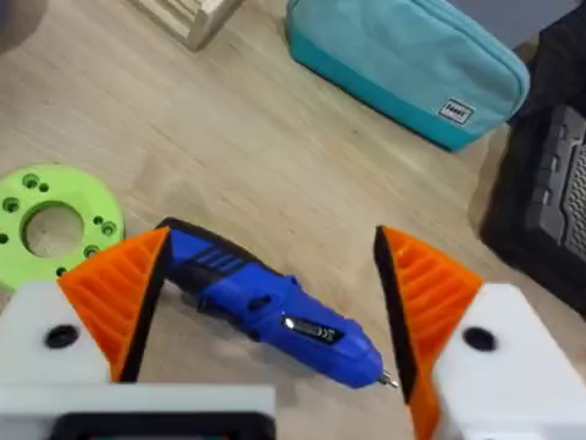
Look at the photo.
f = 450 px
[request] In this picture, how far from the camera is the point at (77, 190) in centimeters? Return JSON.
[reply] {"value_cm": 28.8}
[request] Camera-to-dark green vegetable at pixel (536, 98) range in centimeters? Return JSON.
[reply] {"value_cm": null}
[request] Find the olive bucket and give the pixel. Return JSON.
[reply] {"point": null}
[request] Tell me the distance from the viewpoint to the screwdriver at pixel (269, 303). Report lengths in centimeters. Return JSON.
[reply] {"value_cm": 31.3}
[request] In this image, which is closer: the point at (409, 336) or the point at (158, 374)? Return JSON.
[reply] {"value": "point at (409, 336)"}
